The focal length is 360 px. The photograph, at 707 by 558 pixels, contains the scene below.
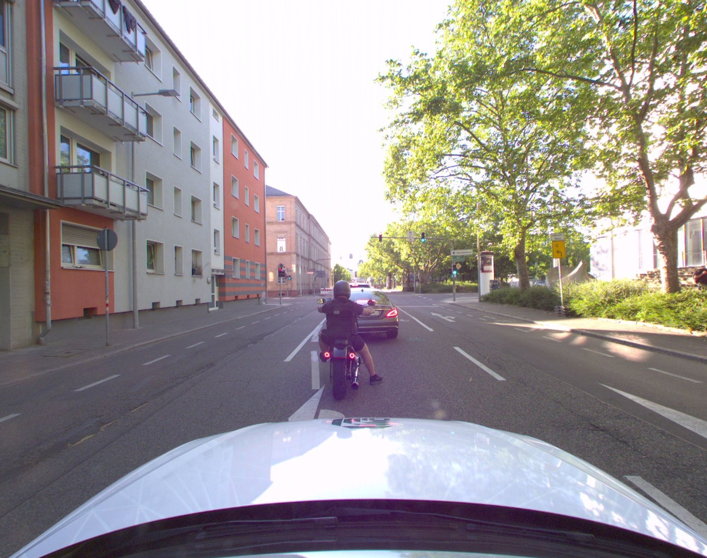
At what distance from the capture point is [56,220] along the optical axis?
33.1 ft

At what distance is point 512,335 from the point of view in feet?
33.7

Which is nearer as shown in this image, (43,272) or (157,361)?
(157,361)

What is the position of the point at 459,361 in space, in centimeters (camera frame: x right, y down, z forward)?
(208, 160, 695)

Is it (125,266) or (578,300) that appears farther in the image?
(578,300)

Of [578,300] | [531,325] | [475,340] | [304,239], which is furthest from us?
[304,239]

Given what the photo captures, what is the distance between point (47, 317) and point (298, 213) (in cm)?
4332

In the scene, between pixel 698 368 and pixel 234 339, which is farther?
pixel 234 339

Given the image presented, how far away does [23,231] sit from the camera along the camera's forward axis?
30.5 ft

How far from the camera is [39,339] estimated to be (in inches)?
379

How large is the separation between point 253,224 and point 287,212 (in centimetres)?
2099

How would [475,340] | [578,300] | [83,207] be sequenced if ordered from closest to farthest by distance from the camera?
[475,340], [83,207], [578,300]

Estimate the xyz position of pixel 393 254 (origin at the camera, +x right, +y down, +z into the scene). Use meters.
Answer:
(7.97, -4.77, 70.88)

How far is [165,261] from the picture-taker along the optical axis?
15623 millimetres

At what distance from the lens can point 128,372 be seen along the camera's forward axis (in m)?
6.85

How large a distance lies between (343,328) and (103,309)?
10.6 metres

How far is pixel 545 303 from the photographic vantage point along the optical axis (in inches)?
666

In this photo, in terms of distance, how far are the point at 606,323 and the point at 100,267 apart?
17080mm

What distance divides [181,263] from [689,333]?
1890 centimetres

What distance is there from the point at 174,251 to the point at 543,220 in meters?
19.7

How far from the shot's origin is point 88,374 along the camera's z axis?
6.78 m

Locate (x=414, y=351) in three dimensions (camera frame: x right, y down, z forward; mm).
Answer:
(1361, 1601, 7908)

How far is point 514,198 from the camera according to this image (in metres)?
18.3
